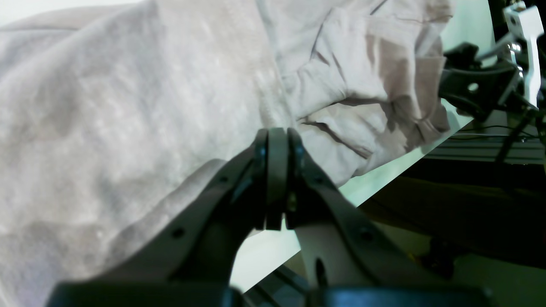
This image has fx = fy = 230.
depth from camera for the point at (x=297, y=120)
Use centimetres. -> about 23.4cm
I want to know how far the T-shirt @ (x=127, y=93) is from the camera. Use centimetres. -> about 15.9cm
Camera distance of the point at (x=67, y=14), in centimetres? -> about 14.2cm
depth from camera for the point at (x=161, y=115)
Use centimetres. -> about 17.0cm
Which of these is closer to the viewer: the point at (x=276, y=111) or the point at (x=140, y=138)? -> the point at (x=140, y=138)
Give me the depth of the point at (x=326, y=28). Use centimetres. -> about 23.9cm
